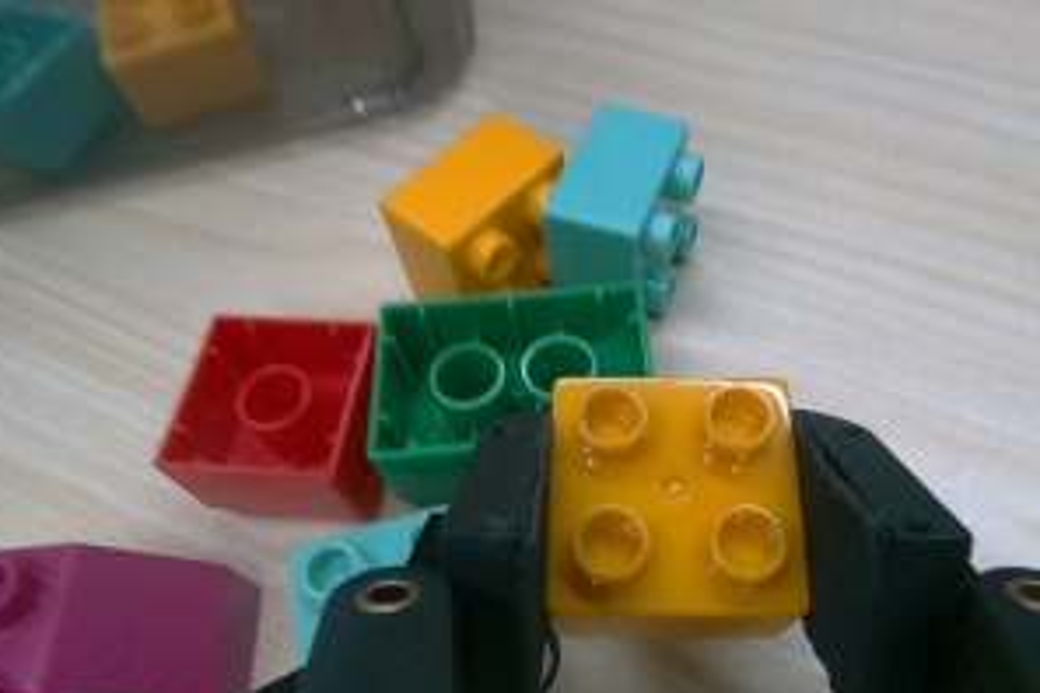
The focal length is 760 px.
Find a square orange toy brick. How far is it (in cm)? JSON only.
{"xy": [674, 509], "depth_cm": 9.2}
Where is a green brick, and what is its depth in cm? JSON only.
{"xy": [502, 376], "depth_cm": 13.1}
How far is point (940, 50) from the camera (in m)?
0.205
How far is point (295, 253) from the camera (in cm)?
17.9
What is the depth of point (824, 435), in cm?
9.2
